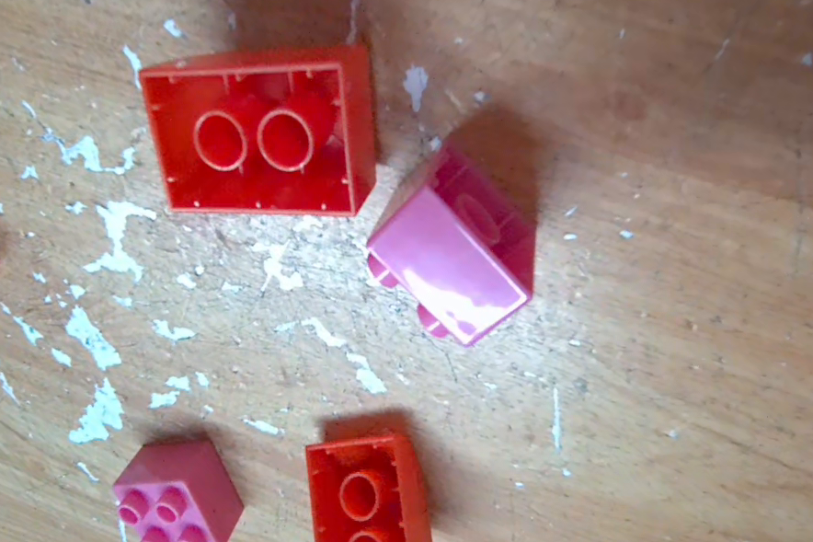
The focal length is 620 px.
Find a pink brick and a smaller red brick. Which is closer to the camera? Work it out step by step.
Pink brick: at (456, 255), depth ≈ 12.7 cm
Smaller red brick: at (372, 523), depth ≈ 19.2 cm
Comparison: 12.7 < 19.2
Closer to the camera: pink brick
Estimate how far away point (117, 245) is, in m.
0.192
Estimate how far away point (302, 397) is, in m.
0.199
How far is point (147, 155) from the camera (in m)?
0.175
